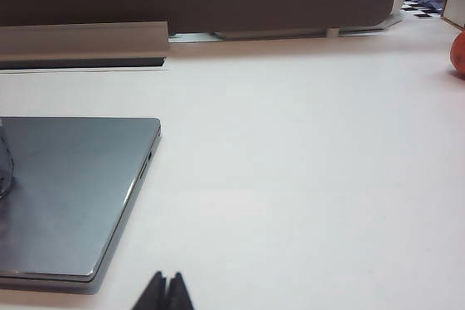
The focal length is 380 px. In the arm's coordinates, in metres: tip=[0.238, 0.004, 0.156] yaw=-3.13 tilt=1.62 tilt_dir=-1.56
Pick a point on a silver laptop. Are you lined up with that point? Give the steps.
Silver laptop: pixel (49, 237)
Going straight down, the gripper lands: below the picture
Gap right in the picture ≈ -0.118 m
Gap up in the picture ≈ 0.149 m
Picture right, in the arm's axes = (cos(yaw), sin(yaw)) = (cos(-3.13), sin(-3.13)) = (-1.000, -0.012)
Picture up, in the arm's axes = (-sin(yaw), cos(yaw)) = (0.012, -1.000)
Move = gap right · picture right + gap up · picture up = -0.118 · (-1.000, -0.012) + 0.149 · (0.012, -1.000) = (0.120, -0.148) m
Target = tip + move = (0.238, 0.004) + (0.120, -0.148) = (0.358, -0.144) m
Length of the move = √(0.120² + (-0.148)²) = 0.191 m
Lined up (within 0.02 m)? 0.191 ≥ 0.02, so no
